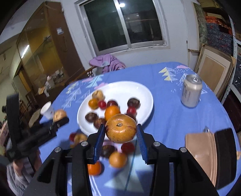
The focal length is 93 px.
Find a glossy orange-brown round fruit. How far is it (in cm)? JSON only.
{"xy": [121, 130], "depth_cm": 11.6}
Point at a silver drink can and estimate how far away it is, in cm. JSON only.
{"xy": [191, 94], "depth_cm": 20.6}
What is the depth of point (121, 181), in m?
0.146
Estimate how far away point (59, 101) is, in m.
0.503
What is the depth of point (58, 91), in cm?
107.2
